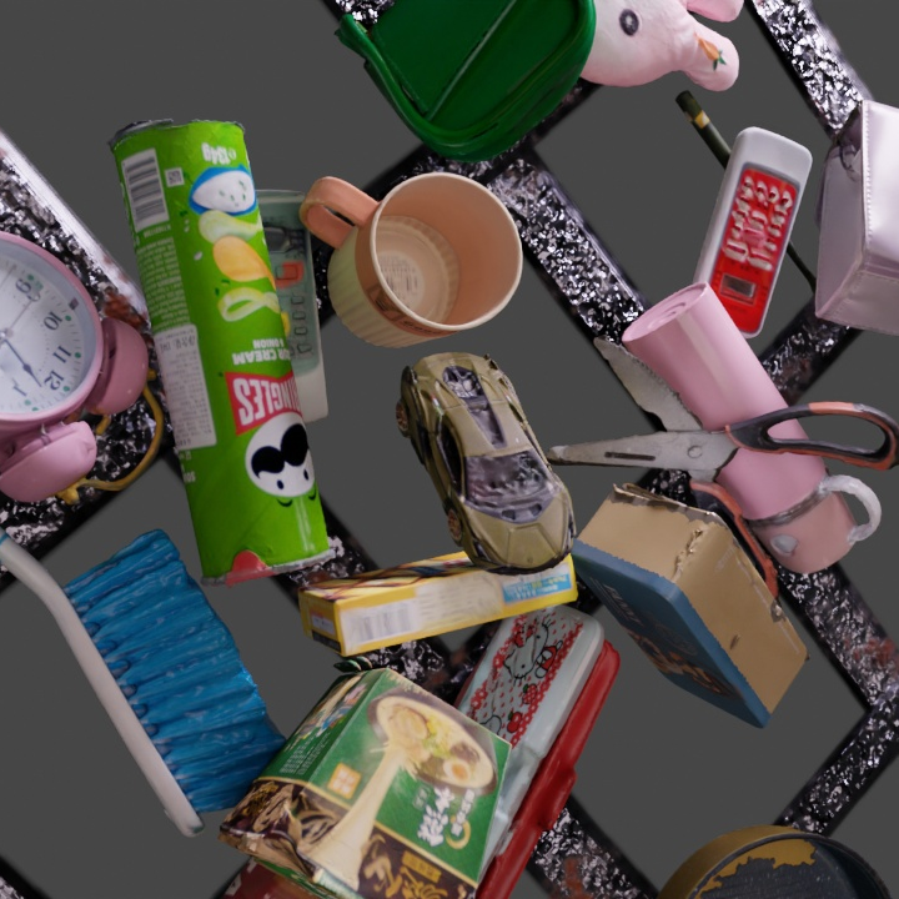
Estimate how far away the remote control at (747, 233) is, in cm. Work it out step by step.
Edge pixels: (795, 141), (738, 330)
Actual size parallel to the image plane ≈ 13.2 cm
Size in the image = √((795 - 738)² + (330 - 141)²) = 197 px
Focal length ≈ 1150 px
Distance from the camera = focal length × actual size / size in the image = 1150 × 13.2 / 197 = 77.1 cm
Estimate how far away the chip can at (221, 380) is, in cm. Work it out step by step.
Edge pixels: (171, 120), (268, 575)
Actual size parallel to the image plane ≈ 24.4 cm
Size in the image = √((268 - 171)² + (575 - 120)²) = 465 px
Distance from the camera = focal length × actual size / size in the image = 1150 × 24.4 / 465 = 60.3 cm
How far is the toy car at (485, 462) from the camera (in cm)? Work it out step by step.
Edge pixels: (429, 354), (537, 572)
Actual size parallel to the image plane ≈ 13.9 cm
Size in the image = √((537 - 429)² + (572 - 354)²) = 243 px
Distance from the camera = focal length × actual size / size in the image = 1150 × 13.9 / 243 = 65.8 cm
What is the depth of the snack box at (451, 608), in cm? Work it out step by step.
Edge pixels: (302, 626), (572, 564)
Actual size parallel to the image plane ≈ 15.8 cm
Size in the image = √((572 - 302)² + (626 - 564)²) = 277 px
Distance from the camera = focal length × actual size / size in the image = 1150 × 15.8 / 277 = 65.6 cm
